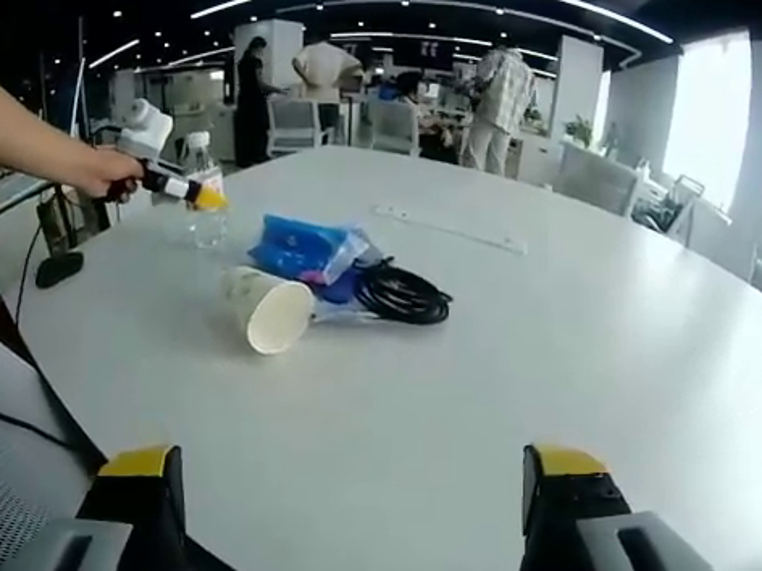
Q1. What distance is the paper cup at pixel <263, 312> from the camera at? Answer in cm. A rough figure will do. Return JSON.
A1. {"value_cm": 30}

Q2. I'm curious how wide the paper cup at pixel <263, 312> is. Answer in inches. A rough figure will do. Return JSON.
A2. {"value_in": 3}

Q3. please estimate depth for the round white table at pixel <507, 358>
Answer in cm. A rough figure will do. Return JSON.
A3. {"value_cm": 33}

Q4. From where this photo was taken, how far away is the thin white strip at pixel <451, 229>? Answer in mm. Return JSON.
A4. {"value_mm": 585}

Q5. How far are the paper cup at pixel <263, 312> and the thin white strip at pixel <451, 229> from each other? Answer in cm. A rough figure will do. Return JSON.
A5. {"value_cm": 41}

